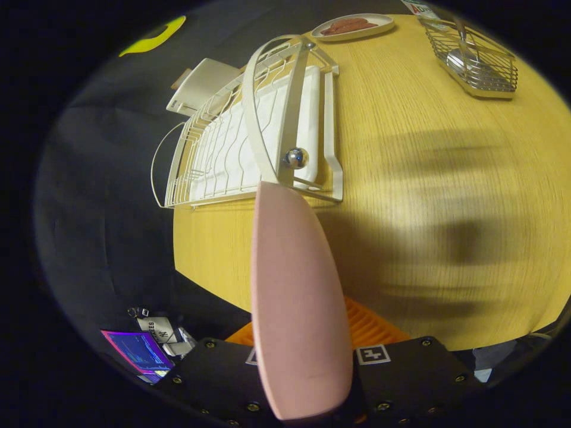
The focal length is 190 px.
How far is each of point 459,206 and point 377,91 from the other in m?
0.180

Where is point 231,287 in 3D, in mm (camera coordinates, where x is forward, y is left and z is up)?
(312, 101, -144)

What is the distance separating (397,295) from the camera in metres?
0.136

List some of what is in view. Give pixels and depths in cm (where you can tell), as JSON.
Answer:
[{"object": "white dish rack", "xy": [248, 136]}, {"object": "wire basket", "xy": [477, 60]}, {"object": "wooden desk", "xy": [438, 178], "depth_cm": 12.4}, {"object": "pink plate", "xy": [296, 297]}]

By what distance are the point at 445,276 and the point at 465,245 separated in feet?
0.113

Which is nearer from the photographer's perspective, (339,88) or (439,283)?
(439,283)

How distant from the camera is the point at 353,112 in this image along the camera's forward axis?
7.56 inches

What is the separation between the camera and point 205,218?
404mm

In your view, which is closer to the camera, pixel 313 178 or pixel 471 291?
pixel 471 291

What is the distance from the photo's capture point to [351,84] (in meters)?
0.197

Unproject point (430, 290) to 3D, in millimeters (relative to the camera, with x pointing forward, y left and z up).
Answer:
(116, -117, -73)

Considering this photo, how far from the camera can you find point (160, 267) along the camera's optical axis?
0.786 m

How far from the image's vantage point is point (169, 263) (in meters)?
0.821

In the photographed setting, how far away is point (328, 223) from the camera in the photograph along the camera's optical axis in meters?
0.199

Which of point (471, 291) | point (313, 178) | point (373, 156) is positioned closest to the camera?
point (471, 291)

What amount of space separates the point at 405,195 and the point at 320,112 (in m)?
0.160

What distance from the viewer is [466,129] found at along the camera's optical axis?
0.101 m
